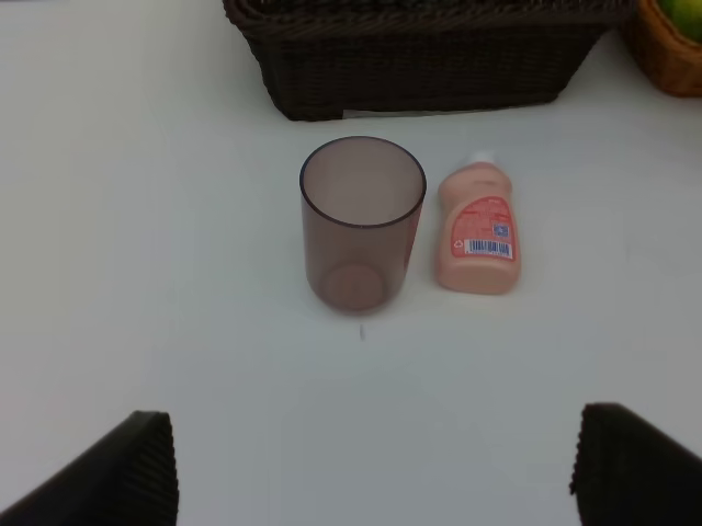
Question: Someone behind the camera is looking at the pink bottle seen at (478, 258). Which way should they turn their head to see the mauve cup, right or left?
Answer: left

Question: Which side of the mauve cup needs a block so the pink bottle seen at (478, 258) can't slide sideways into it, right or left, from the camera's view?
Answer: right

